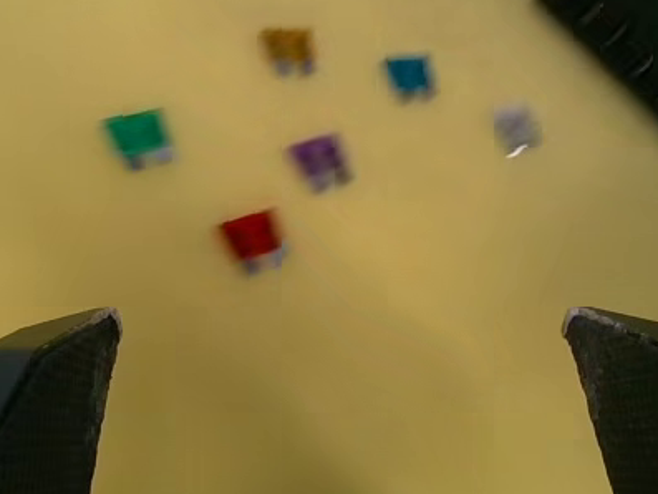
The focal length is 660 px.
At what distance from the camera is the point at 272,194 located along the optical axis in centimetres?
21.7

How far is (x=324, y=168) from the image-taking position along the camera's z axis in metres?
0.225

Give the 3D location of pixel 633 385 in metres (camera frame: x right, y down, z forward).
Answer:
(0.040, 0.018, 0.087)

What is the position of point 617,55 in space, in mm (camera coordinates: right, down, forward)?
(120, -80, 281)

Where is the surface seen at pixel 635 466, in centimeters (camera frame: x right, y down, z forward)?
(4.0, 2.9, 8.7)

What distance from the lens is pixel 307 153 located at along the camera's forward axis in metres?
0.225

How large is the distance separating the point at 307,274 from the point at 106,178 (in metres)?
0.070

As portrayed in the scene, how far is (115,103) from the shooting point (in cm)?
21.6

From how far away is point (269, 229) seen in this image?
20.5cm

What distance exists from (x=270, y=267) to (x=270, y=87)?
0.074 meters

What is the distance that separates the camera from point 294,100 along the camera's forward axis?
239 mm

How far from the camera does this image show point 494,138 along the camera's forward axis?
0.258 meters

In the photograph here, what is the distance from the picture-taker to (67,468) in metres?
0.078

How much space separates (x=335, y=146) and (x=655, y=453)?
0.165 m

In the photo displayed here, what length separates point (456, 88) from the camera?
265mm
